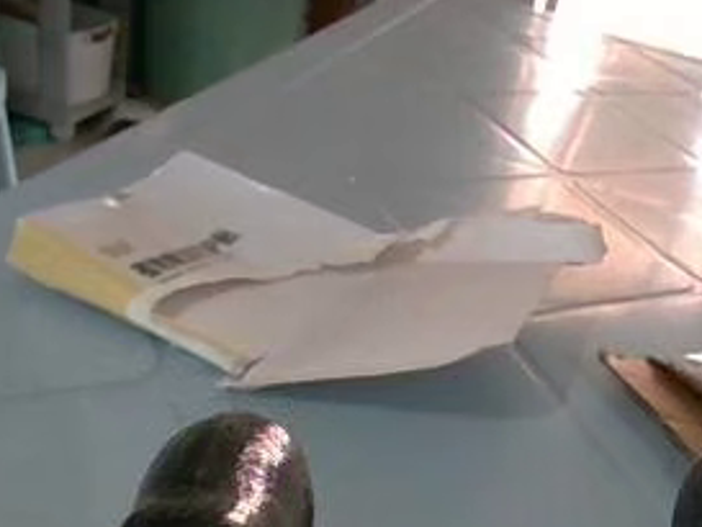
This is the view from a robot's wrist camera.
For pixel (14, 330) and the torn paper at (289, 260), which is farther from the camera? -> Probably the torn paper at (289, 260).
